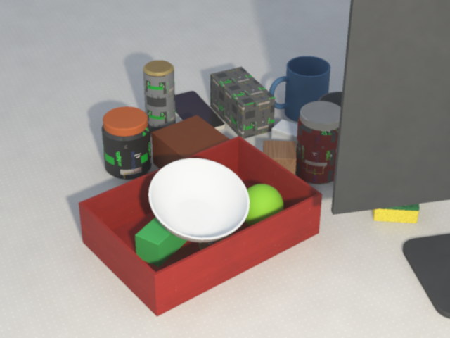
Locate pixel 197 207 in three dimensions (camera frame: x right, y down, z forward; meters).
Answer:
(-0.040, 0.057, 1.345)

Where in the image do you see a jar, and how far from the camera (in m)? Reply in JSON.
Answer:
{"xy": [126, 142], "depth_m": 1.447}

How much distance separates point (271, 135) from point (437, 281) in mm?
452

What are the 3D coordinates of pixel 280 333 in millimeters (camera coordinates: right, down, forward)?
(75, 220, 1208)

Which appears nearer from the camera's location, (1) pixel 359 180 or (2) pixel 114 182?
(1) pixel 359 180

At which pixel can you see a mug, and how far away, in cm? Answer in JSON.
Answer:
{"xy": [302, 84], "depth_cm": 159.9}

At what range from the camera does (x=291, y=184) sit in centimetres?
138.8

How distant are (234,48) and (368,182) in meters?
0.787

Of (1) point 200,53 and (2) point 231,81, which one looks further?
(1) point 200,53

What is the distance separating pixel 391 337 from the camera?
1203 millimetres

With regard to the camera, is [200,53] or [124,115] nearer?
[124,115]

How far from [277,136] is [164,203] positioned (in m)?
0.311

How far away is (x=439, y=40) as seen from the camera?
106.3 centimetres

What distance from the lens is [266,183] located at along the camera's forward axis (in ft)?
4.737

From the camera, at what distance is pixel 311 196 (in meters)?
1.356

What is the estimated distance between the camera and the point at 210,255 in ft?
4.078

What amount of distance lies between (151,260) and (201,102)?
45.8cm

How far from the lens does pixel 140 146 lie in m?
1.462

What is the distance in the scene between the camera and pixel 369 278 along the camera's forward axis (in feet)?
4.262
